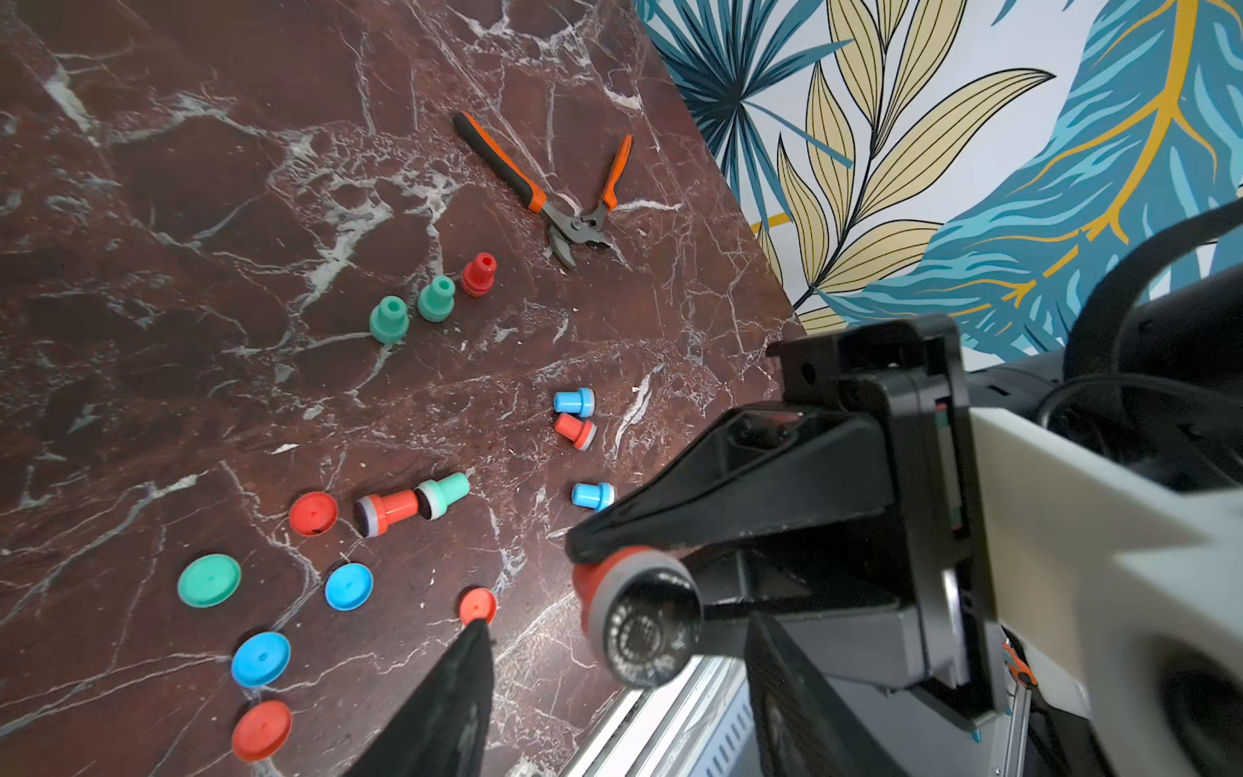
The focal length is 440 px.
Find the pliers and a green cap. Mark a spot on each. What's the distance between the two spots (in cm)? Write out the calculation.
Pliers: pixel (580, 228), depth: about 47.2 cm
Green cap: pixel (390, 314), depth: about 31.6 cm
Difference across the image: about 16.6 cm
Depth difference = 47.2 - 31.6 = 15.6 cm
Distance = sqrt(difference across the image^2 + depth difference^2) = sqrt(16.6^2 + 15.6^2) = 22.8 cm
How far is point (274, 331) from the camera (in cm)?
30.7
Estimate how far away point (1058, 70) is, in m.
0.45
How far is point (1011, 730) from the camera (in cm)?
69.1
